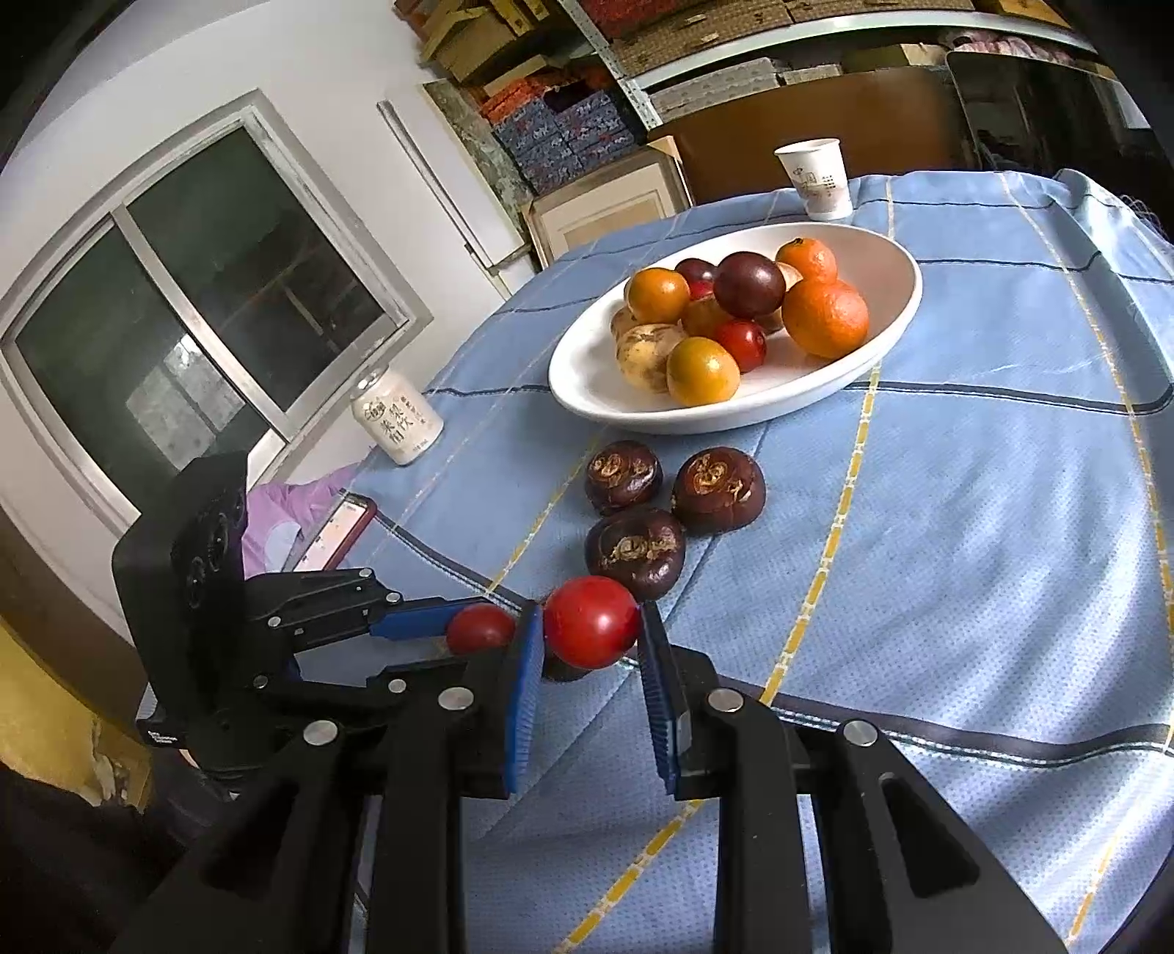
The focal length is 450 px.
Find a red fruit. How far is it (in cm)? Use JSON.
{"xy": [588, 617], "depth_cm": 11.6}
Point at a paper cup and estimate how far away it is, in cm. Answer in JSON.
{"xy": [813, 164], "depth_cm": 31.1}
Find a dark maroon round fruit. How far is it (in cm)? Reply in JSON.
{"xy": [748, 282], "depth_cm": 20.4}
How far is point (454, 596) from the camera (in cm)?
25.4
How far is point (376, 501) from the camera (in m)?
0.41
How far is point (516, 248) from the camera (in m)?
1.51
